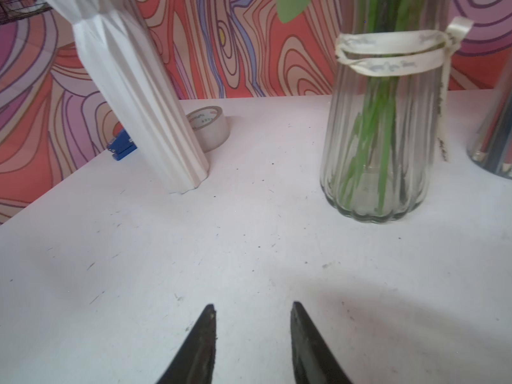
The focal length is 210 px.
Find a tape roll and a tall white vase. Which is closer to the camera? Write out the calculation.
Tape roll: at (212, 132), depth ≈ 40.4 cm
Tall white vase: at (121, 60), depth ≈ 23.2 cm
Comparison: 23.2 < 40.4
Answer: tall white vase
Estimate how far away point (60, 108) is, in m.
0.52
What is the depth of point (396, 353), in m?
0.15
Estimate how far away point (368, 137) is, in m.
0.18
